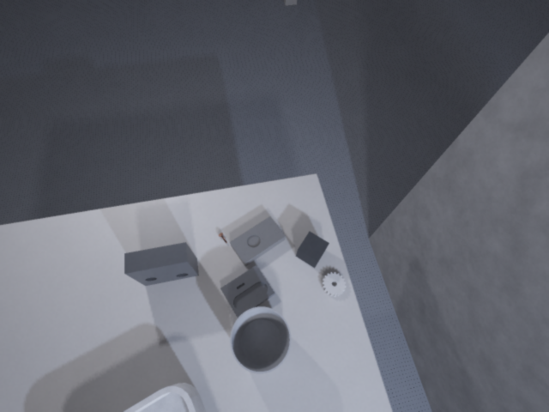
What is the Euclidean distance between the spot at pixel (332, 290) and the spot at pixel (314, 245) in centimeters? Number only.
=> 8.7
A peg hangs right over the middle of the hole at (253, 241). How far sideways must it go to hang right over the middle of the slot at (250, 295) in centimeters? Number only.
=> 9.8
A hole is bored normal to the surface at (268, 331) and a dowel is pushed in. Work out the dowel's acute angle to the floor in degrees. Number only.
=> 90
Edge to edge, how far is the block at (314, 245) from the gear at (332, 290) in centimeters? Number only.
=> 2.3
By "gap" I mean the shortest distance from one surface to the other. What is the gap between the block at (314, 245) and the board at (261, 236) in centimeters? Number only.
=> 3.4
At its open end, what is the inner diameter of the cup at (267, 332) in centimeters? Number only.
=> 8.5
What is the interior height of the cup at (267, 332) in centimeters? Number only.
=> 6.9
